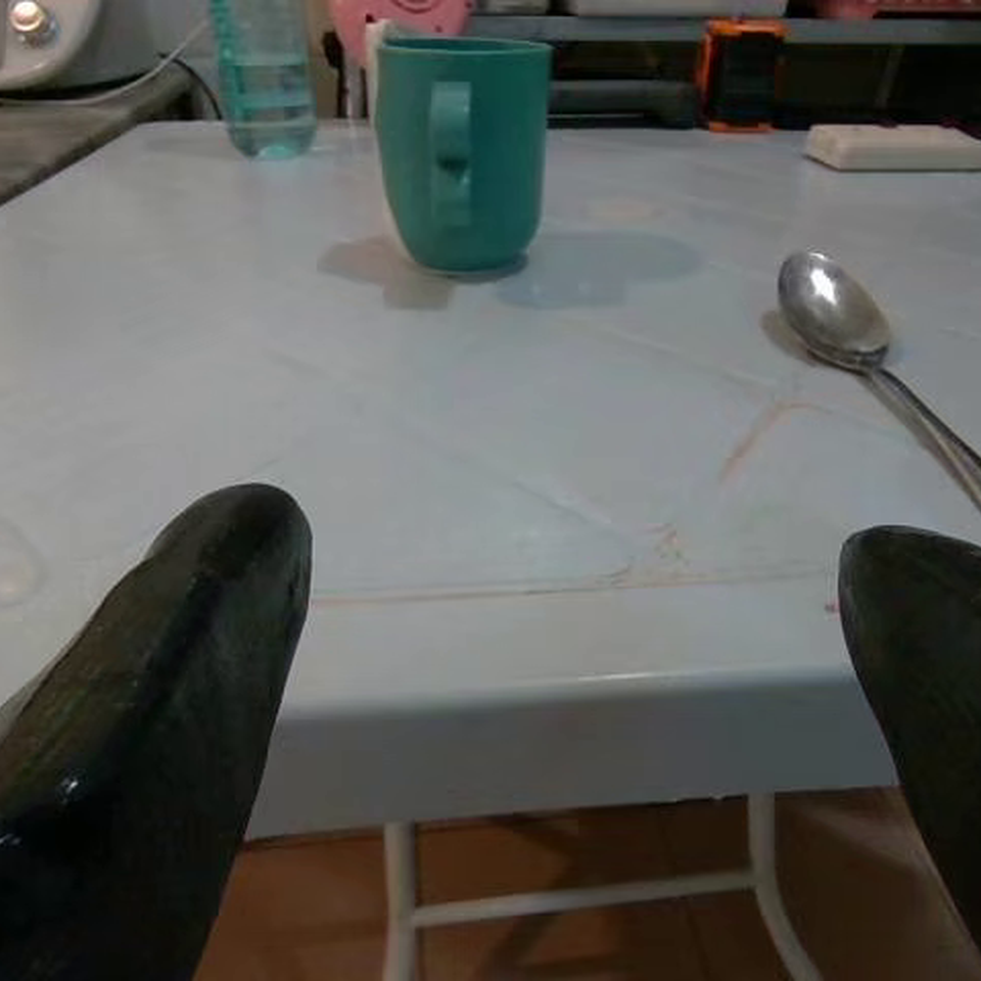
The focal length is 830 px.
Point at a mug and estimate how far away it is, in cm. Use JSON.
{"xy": [456, 148], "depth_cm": 32.7}
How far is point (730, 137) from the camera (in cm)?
71.6
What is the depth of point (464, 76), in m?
0.32
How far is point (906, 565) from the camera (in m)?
0.09
